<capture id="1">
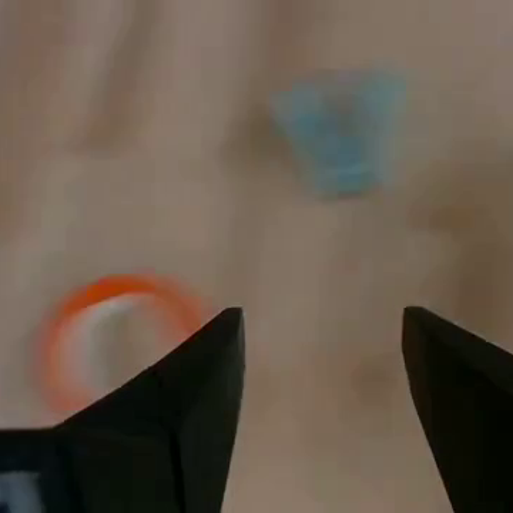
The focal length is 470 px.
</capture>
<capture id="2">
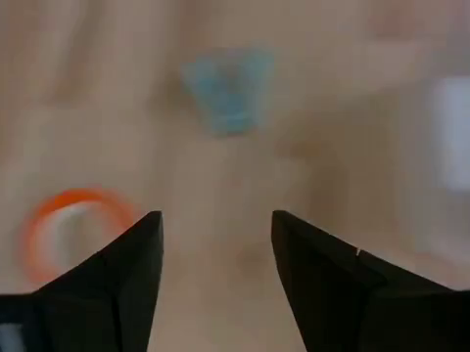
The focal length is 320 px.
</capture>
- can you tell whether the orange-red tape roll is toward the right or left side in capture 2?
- Left.
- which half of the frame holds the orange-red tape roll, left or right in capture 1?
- Left.
